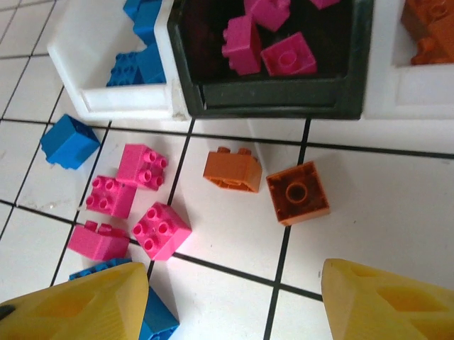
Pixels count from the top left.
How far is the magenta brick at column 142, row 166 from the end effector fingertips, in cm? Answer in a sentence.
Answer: Right now, the magenta brick at column 142, row 166 is 15.1 cm from the gripper tips.
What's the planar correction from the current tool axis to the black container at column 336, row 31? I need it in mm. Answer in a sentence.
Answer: The gripper should go 83 mm to the right and 75 mm up.
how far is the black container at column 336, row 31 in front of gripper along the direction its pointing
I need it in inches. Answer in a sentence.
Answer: Ignoring sideways offset, the black container at column 336, row 31 is ahead of the fingertips along the tool axis by 6.9 in.
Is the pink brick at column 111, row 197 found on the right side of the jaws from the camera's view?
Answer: Nope.
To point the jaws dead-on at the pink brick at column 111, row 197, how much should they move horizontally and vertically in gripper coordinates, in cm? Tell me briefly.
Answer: Move 9.9 cm to the left and 5.1 cm down.
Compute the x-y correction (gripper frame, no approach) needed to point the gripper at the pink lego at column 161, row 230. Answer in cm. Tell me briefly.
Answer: Shift 5.0 cm to the left and 5.5 cm down.
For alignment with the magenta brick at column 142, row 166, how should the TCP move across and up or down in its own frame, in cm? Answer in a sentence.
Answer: The gripper should go 6.9 cm to the left and 2.2 cm down.
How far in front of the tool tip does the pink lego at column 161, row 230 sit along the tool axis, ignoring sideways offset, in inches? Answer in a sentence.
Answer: The fingertips would draw level with the pink lego at column 161, row 230 after a forward move of 3.7 in.
